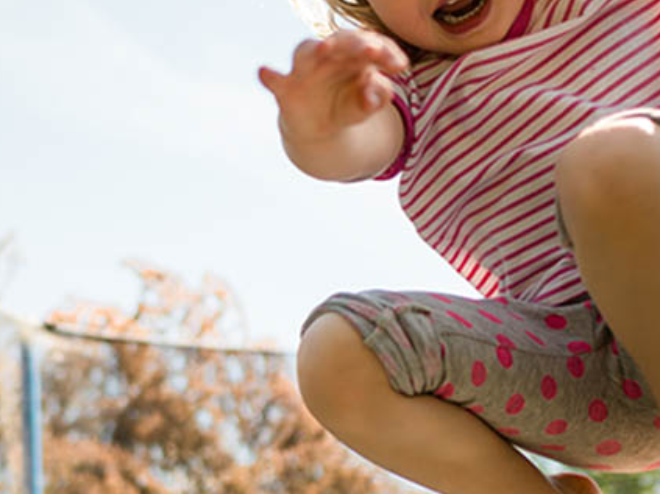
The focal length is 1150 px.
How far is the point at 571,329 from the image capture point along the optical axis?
129 centimetres

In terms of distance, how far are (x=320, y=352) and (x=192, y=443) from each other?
3.36 metres

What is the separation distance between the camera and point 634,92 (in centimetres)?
133

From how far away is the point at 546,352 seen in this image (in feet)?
4.09

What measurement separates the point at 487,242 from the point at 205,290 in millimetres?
3935

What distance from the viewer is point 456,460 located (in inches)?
47.5

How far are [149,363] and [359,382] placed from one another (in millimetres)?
3237

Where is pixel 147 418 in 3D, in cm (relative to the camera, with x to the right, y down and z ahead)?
(-69, 65, 432)

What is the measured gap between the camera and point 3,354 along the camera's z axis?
11.4 feet

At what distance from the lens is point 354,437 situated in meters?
1.19

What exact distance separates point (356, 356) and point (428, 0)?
0.40 m

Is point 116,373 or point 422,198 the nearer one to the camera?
point 422,198

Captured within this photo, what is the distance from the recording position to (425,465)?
1198 mm

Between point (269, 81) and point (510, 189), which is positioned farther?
point (510, 189)

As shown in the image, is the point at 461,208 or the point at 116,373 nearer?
the point at 461,208

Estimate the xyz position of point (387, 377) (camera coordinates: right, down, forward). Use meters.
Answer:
(0.05, 0.13, 1.16)

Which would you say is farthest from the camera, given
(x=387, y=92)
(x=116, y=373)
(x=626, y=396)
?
(x=116, y=373)

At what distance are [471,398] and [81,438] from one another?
319cm

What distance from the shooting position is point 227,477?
4497 millimetres

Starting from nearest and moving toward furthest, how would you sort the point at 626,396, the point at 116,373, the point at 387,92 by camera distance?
the point at 387,92 < the point at 626,396 < the point at 116,373

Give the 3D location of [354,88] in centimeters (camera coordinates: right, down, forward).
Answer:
(2, -14, 104)

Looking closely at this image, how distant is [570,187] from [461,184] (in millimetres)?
333

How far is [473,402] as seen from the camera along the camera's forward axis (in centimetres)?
122
